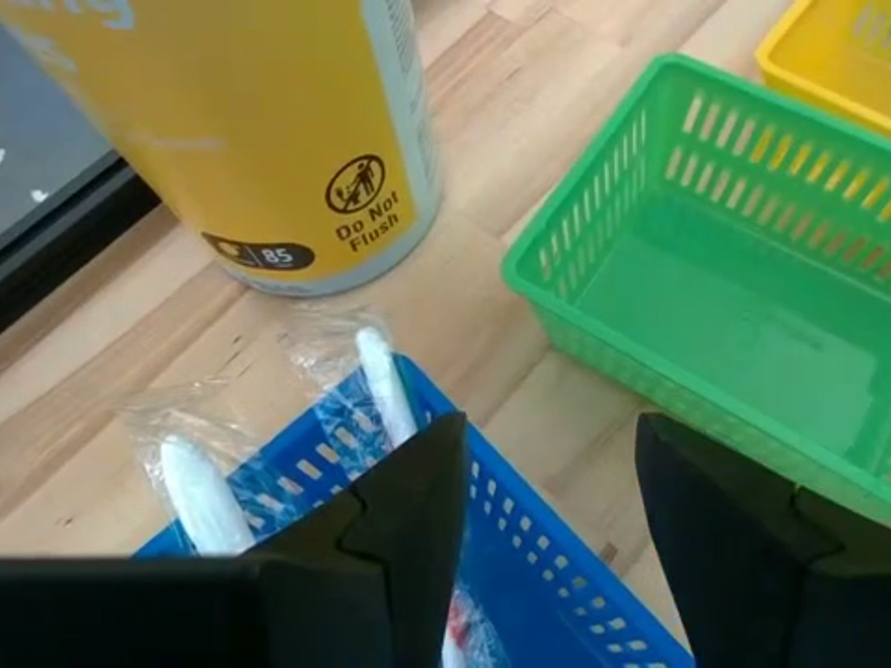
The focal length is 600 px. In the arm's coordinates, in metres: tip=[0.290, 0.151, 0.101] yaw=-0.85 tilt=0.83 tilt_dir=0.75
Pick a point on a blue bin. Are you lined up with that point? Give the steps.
Blue bin: at (520, 568)
Where the gripper would land if lowered straight down: (548, 502)
Offset right in the image ~ -0.008 m
Offset up in the image ~ -0.011 m
Image right, in the arm's axes = (cos(yaw), sin(yaw)) = (cos(-0.85), sin(-0.85)) = (0.660, -0.751)
Image up, in the arm's axes = (-sin(yaw), cos(yaw)) = (0.751, 0.660)
Move = offset right * image right + offset up * image up = -0.008 * (0.660, -0.751) + (-0.011) * (0.751, 0.660) = (-0.014, -0.001) m
New position = tip + move = (0.290, 0.151) + (-0.014, -0.001) = (0.276, 0.150) m
Distance to move = sqrt((-0.014)**2 + (-0.001)**2) = 0.014 m
Lined up (within 0.02 m)? 0.014 < 0.02, so yes
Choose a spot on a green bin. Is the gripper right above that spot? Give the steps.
Green bin: at (793, 353)
Where the gripper would land if lowered straight down: (548, 502)
Offset right in the image ~ 0.096 m
Offset up in the image ~ 0.066 m
Image right, in the arm's axes = (cos(yaw), sin(yaw)) = (cos(-0.85), sin(-0.85)) = (0.660, -0.751)
Image up, in the arm's axes = (-sin(yaw), cos(yaw)) = (0.751, 0.660)
Move = offset right * image right + offset up * image up = 0.096 * (0.660, -0.751) + 0.066 * (0.751, 0.660) = (0.113, -0.029) m
New position = tip + move = (0.290, 0.151) + (0.113, -0.029) = (0.403, 0.122) m
Distance to move = sqrt(0.113**2 + (-0.029)**2) = 0.117 m
Lined up (within 0.02 m)? 0.117 >= 0.02, so no
